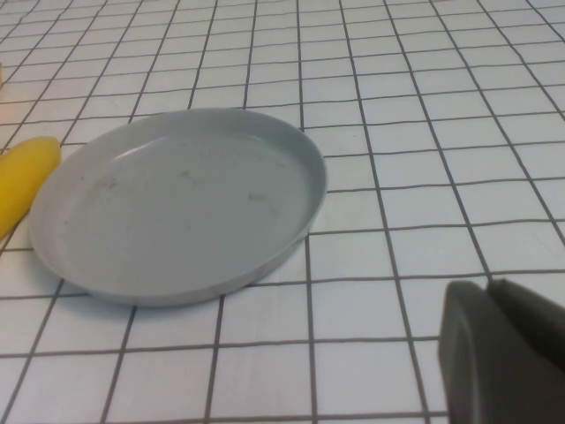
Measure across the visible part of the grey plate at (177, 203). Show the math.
Real size ≈ 17.7 cm
Edges: (30, 235), (326, 181)
Apparent size = √((326 − 30)² + (235 − 181)²) = 301 px
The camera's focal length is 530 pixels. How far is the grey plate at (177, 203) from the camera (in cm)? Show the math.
Depth = focal length × real size / apparent size = 530 × 17.7 / 301 = 31.2 cm
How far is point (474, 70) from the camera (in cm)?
44.3
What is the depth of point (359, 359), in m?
0.247
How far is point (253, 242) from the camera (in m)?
0.306
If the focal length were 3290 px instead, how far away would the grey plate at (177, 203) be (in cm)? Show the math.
Depth = focal length × real size / apparent size = 3290 × 17.7 / 301 = 193.5 cm
